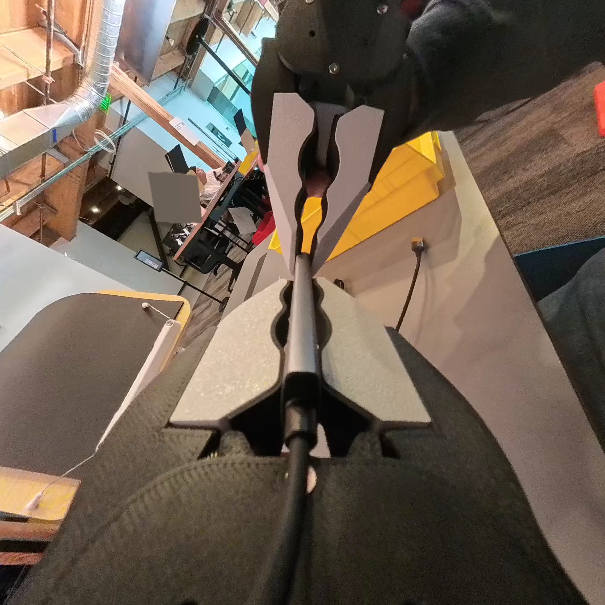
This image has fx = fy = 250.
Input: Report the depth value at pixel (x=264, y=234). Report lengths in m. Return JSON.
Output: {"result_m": 2.901}
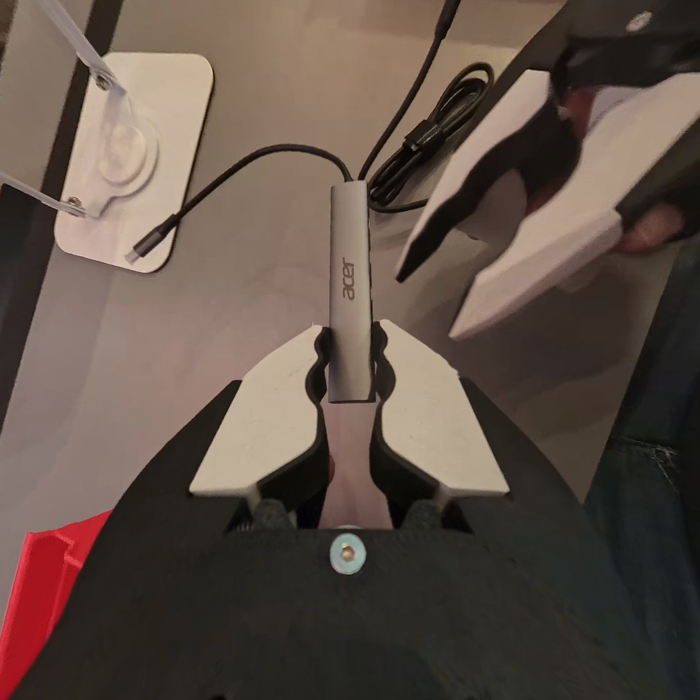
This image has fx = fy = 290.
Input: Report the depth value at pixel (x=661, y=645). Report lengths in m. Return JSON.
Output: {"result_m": 0.199}
